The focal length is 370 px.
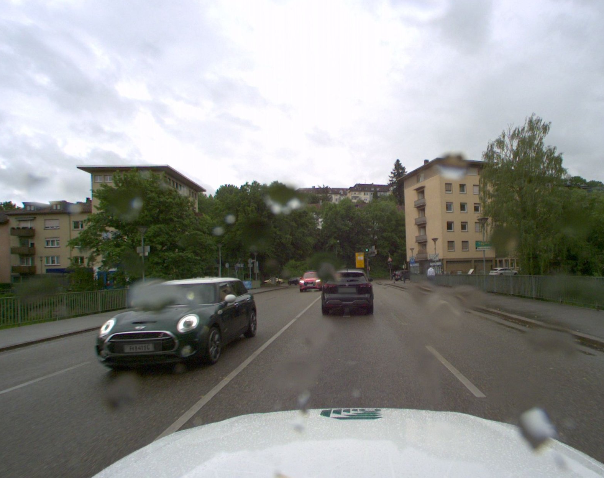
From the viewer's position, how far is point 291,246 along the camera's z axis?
2199 inches

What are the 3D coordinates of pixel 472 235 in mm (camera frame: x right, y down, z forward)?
(26043, -537, 53892)

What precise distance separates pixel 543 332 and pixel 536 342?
3.90ft

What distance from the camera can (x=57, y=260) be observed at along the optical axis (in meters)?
63.1

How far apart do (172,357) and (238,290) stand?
2025mm

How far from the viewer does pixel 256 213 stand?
5587 centimetres

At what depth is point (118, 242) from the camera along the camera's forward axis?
4234cm

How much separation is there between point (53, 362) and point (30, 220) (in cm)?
6783

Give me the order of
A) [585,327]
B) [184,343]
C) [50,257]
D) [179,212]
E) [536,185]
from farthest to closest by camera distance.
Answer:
[50,257]
[179,212]
[536,185]
[585,327]
[184,343]

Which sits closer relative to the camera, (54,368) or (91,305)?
(54,368)

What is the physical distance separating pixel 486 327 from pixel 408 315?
3148 mm

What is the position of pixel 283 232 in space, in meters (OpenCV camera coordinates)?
(-2.35, -0.84, 55.34)

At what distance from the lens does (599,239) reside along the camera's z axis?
4160cm

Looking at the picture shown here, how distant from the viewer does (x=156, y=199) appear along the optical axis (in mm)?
43246

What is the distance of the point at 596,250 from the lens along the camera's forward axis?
129ft

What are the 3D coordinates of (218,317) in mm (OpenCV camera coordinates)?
(-1450, 1382, 6737)

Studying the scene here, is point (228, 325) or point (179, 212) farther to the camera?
point (179, 212)

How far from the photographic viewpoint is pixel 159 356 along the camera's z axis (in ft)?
20.4

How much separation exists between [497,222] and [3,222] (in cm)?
7410

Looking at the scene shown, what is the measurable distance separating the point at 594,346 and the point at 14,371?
34.4ft

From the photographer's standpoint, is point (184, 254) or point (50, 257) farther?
point (50, 257)

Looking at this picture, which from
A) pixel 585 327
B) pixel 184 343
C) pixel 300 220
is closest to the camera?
pixel 184 343

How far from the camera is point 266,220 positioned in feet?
178
